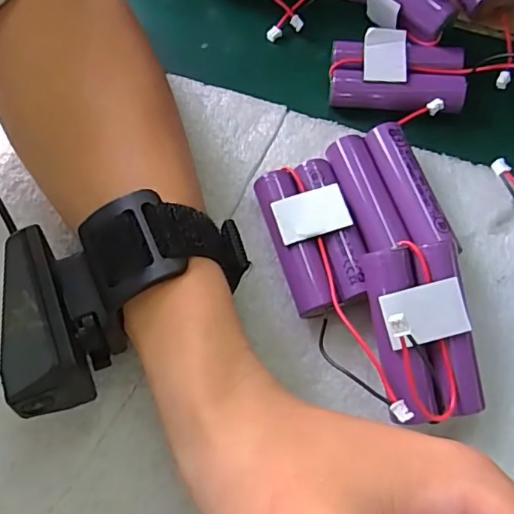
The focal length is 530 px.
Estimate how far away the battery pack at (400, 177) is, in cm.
23.6
